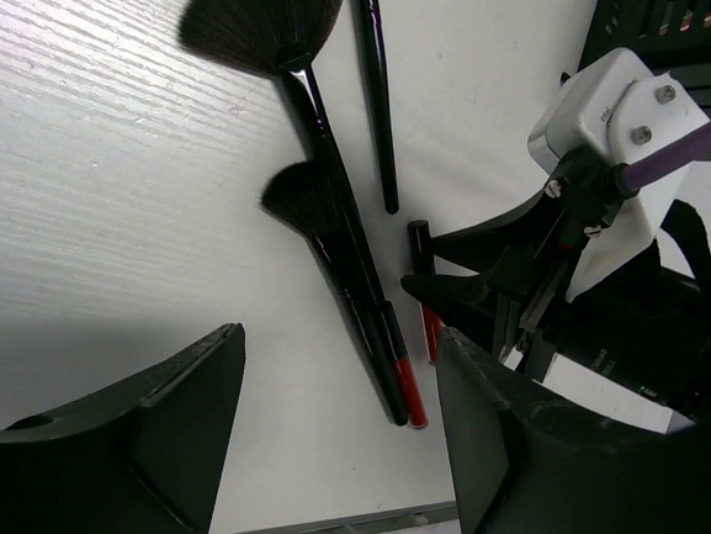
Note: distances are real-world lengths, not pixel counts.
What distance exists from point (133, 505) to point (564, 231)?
0.586ft

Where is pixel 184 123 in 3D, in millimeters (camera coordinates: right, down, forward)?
(-76, -63, 216)

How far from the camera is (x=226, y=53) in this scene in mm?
215

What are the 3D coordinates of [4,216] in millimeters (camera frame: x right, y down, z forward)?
(-135, -19, 184)

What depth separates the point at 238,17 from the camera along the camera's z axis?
8.27 inches

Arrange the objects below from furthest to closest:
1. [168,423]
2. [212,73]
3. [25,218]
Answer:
[212,73], [25,218], [168,423]

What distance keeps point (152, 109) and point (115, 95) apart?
1.5 cm

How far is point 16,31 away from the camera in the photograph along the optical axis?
0.176 meters

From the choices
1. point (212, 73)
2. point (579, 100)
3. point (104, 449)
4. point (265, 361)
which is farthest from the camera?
point (265, 361)

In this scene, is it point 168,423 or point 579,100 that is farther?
point 579,100

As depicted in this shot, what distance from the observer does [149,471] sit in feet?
0.271

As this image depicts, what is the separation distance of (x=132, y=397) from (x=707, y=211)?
0.677 m

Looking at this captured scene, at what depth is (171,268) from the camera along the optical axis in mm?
225

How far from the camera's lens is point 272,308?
260mm

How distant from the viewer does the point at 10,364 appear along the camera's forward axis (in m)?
0.194

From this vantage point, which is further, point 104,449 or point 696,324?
point 696,324

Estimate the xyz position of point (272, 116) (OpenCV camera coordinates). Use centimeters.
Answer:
(-4.0, -7.4, 23.9)

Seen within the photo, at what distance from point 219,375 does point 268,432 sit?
0.164 metres

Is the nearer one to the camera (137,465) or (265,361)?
(137,465)

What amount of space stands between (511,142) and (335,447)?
0.241 meters

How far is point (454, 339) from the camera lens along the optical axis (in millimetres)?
128

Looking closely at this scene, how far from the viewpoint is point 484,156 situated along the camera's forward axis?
1.088 ft

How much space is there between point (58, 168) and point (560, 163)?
0.189 meters
